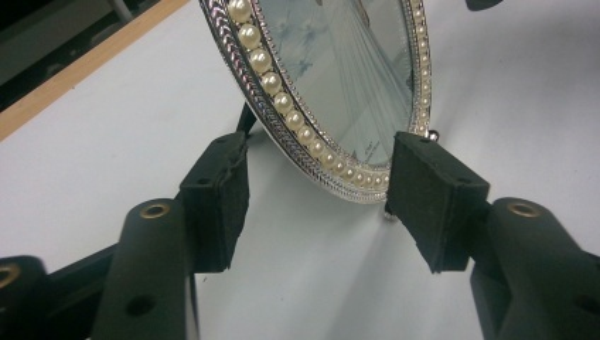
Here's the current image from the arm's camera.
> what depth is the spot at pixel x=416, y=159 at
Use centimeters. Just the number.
9.2
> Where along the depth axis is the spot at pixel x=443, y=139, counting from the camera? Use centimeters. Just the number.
20.2
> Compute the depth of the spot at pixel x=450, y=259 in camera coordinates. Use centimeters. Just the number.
8.4
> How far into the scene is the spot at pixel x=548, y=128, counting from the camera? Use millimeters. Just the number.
193
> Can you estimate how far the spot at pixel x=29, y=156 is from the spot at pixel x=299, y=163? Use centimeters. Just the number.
27.6
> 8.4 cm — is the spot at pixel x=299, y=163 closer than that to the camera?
Nope.
